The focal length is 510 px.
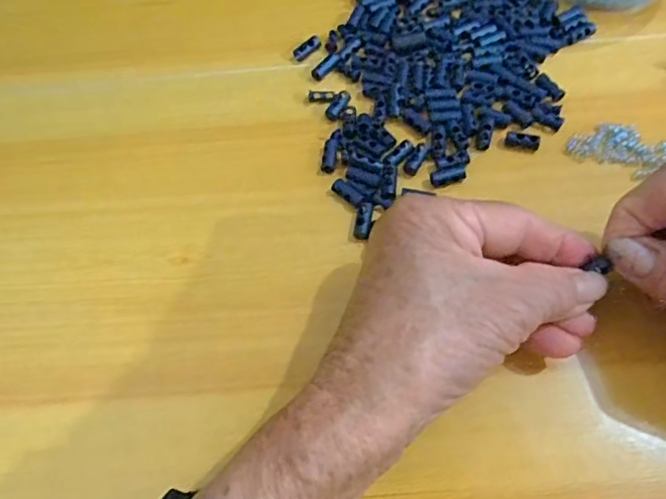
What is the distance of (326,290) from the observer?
9.84 inches

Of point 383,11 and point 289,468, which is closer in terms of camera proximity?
point 289,468

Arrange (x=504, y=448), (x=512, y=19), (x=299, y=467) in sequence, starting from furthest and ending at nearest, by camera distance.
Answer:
(x=512, y=19)
(x=504, y=448)
(x=299, y=467)

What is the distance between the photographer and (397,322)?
6.67 inches

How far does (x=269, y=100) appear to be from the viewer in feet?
1.01

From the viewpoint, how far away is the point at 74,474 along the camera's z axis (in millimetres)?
223

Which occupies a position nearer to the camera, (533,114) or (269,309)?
(269,309)

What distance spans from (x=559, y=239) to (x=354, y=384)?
0.11 metres

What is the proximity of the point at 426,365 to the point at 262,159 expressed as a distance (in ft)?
0.55

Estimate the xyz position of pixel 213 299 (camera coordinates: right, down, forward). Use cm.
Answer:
(-5.9, 2.5, 25.4)

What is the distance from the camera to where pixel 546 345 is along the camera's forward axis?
21.1 cm

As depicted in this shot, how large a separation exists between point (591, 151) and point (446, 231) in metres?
0.14

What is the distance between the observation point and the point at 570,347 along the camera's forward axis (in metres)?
0.21

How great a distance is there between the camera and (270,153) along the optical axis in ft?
0.95

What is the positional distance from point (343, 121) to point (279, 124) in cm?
3.9

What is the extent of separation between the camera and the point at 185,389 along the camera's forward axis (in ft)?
0.77

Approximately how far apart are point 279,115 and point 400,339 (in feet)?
0.60

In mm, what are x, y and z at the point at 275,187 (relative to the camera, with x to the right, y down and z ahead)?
(-31, -34, 280)

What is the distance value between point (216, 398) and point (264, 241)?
82mm

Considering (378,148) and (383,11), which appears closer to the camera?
(378,148)

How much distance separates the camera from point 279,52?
0.32m

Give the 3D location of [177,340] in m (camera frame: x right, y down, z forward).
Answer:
(-0.074, 0.043, 0.243)

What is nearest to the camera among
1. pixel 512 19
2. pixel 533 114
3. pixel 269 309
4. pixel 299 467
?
pixel 299 467
